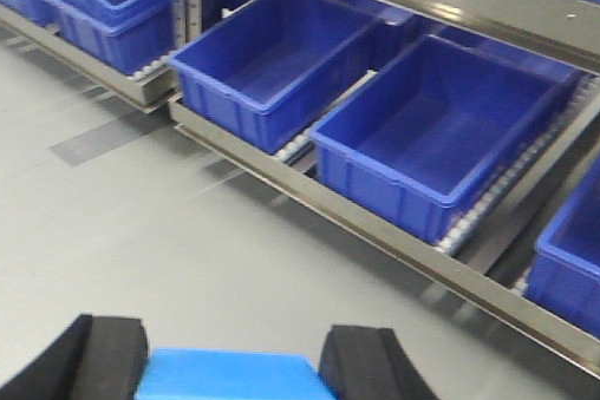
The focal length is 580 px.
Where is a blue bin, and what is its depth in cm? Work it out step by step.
Position in the image: (418, 142)
Edges: (359, 202), (494, 61)
Size in pixels = sqrt((494 - 359)**2 + (202 - 61)**2) = 195 px
Actual size ~ 46.4 cm
Depth = focal length * actual size / size in pixels = 580 * 46.4 / 195 = 138.0 cm
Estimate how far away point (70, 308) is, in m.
1.35
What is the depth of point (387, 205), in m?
1.24
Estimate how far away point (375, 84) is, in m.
1.33
